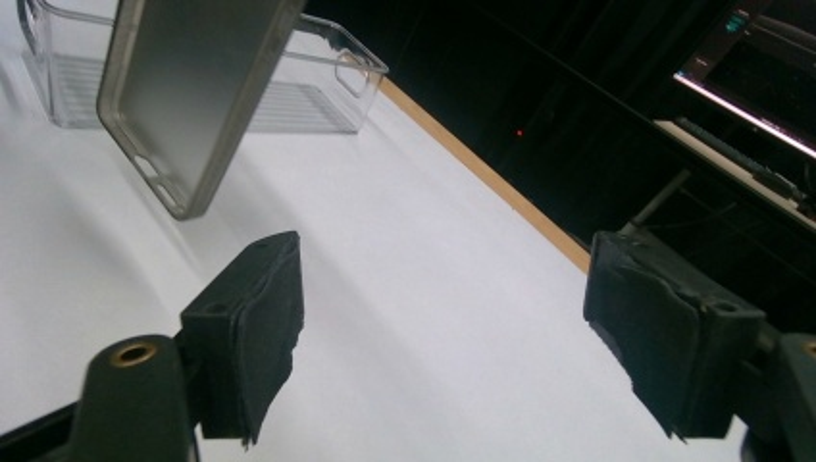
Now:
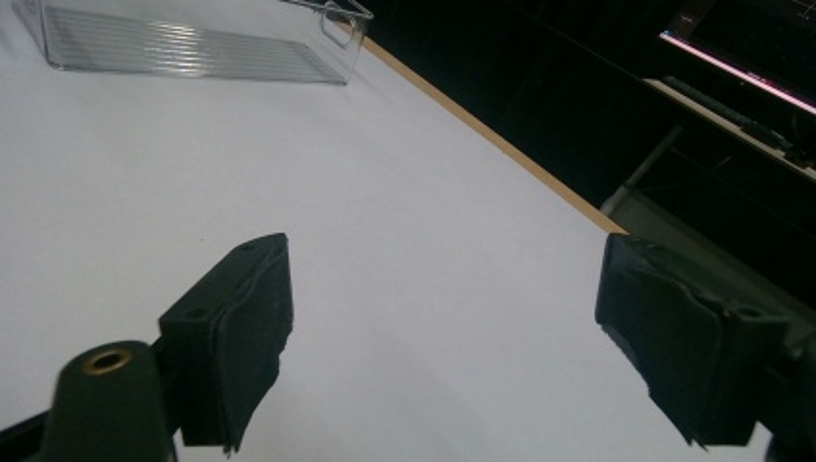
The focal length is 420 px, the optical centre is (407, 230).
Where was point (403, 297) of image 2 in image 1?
[405, 395]
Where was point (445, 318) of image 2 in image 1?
[448, 420]
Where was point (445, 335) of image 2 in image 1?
[447, 443]
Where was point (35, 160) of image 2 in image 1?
[28, 239]
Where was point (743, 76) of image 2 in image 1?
[757, 122]
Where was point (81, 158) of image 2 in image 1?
[77, 234]
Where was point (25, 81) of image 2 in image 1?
[29, 142]
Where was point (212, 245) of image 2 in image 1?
hidden
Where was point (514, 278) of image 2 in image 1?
[522, 364]
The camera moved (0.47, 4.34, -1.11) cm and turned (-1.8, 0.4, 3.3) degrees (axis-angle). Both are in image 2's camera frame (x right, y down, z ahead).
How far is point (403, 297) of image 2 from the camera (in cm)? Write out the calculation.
Same point in image 1: (405, 395)
Lens distortion: small
Corrected for the turn = (405, 395) rotated by (1.8, -0.4, -3.3) degrees = (411, 380)
Parallax in y = 380 − 297 = 83 px
Pixels from centre = 380 − 230 = 150 px
Depth = (focal length × move down − pixels from centre × move ahead) / parallax = (420 × 4.34 − 150 × (-1.11)) / 83 = (1822.8 − (-166.5)) / 83 = 1989.3 / 83 = 24.0 cm
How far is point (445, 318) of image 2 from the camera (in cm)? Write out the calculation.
Same point in image 1: (448, 420)
Lens distortion: small
Corrected for the turn = (448, 420) rotated by (1.8, -0.4, -3.3) degrees = (455, 402)
Parallax in y = 402 − 318 = 84 px
Pixels from centre = 402 − 230 = 172 px
Depth = (focal length × move down − pixels from centre × move ahead) / parallax = (420 × 4.34 − 172 × (-1.11)) / 84 = (1822.8 − (-190.92)) / 84 = 2013.72 / 84 = 24.0 cm
